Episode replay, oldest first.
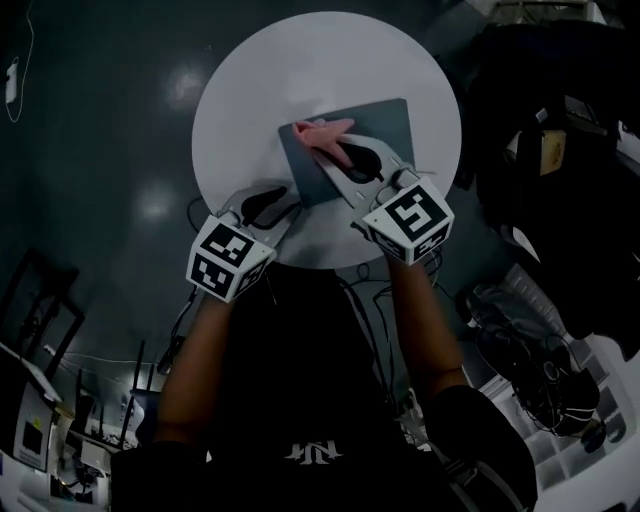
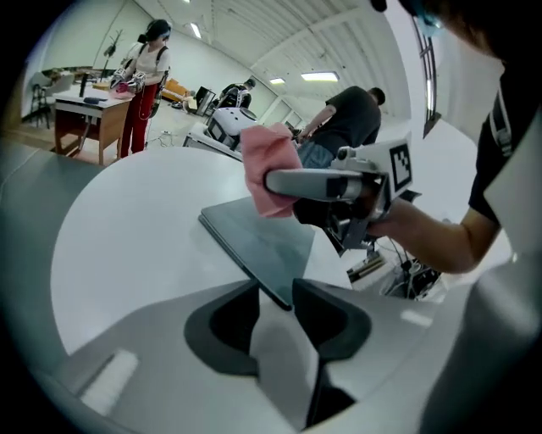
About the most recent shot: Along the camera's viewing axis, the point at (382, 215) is 136 millimetres out.
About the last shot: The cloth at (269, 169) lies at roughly 137 millimetres from the camera.
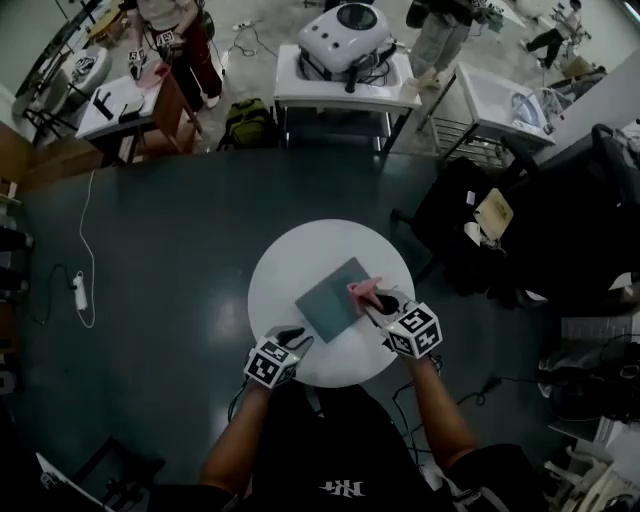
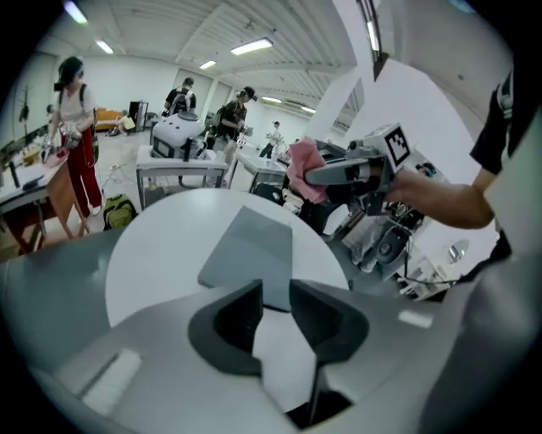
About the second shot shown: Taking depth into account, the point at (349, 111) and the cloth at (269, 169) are 1201 millimetres apart.
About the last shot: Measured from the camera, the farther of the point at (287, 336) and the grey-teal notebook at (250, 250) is the grey-teal notebook at (250, 250).
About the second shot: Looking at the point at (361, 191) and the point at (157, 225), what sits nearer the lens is the point at (157, 225).
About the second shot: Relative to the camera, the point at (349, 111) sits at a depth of 772 millimetres.
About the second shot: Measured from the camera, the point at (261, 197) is 144 millimetres away.
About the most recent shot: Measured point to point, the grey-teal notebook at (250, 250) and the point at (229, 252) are 43 millimetres apart.
